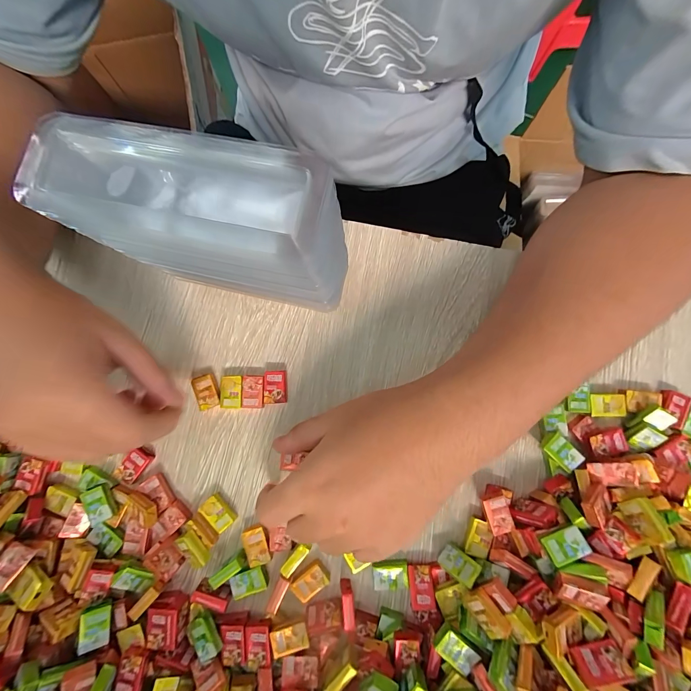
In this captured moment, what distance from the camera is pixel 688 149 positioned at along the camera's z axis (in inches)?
7.49

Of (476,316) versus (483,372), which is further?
(476,316)

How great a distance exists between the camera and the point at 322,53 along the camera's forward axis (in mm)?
242

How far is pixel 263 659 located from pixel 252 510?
9.5 centimetres

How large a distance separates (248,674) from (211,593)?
62mm

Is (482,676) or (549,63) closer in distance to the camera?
(482,676)

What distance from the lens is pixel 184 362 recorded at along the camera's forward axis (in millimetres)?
259

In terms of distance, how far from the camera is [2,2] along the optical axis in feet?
0.672

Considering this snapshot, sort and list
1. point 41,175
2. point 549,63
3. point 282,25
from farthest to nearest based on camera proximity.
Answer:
point 549,63, point 282,25, point 41,175

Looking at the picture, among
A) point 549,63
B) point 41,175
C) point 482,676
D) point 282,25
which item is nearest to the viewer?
point 41,175

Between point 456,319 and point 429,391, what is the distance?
105 mm

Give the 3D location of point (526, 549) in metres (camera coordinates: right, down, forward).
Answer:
(0.128, 0.144, 0.222)

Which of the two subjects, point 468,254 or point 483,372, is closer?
point 483,372

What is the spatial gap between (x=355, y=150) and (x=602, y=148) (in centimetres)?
21.7

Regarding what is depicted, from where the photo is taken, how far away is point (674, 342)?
256 mm

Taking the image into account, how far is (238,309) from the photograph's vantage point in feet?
0.863

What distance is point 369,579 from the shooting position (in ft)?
0.782

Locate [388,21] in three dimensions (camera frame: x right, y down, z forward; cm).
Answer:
(3.0, -22.5, 21.9)

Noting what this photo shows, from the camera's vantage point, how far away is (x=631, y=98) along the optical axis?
0.193 m

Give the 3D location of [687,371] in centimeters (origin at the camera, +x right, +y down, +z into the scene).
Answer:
(27.3, 2.1, 25.1)

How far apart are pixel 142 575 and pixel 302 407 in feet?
0.540

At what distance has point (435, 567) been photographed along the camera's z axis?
0.232 meters

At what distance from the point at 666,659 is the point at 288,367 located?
0.968ft
